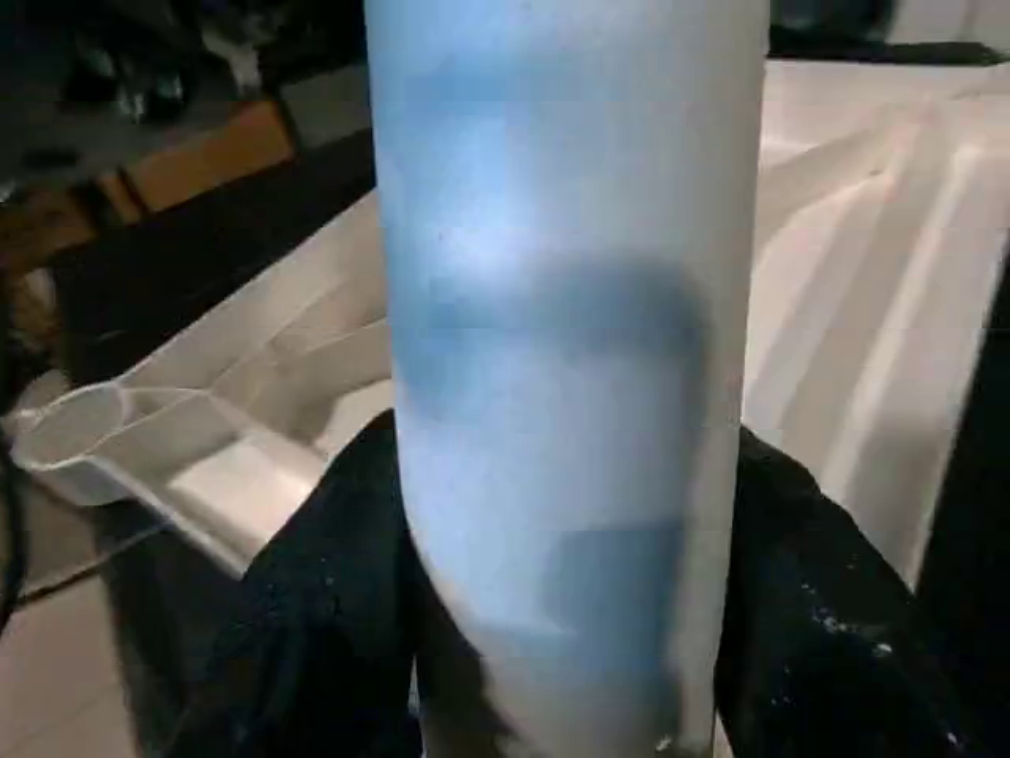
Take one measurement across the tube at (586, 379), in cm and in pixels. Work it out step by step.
Physical span: about 3.9 cm
Opposite edges: (396, 379), (740, 379)
Span in pixels = 740 - 396 = 344 px
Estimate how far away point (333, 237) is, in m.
0.371
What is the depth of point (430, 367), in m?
0.067
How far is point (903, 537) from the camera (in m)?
0.211
